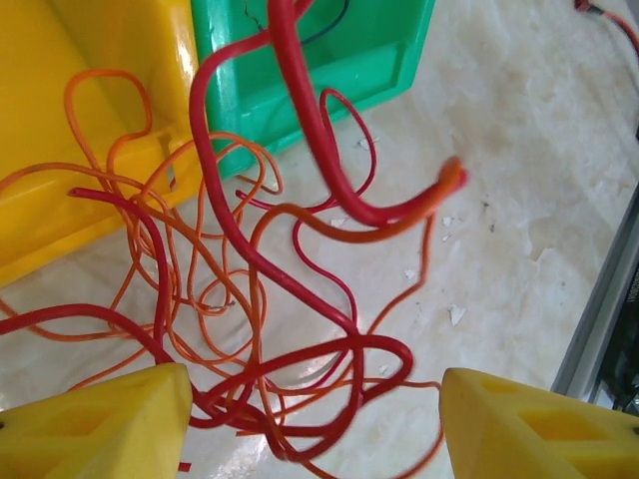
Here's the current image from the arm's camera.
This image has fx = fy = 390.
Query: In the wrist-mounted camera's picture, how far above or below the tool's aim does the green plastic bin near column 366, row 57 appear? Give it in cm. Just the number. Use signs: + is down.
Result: -7.0
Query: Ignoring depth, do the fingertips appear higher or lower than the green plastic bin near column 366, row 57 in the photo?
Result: lower
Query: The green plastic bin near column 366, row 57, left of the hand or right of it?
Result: right
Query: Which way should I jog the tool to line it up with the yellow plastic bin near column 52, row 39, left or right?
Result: left
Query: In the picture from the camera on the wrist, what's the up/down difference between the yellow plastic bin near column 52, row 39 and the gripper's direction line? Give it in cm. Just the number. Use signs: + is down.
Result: -7.7
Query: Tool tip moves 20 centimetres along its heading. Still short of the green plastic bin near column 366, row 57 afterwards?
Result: no
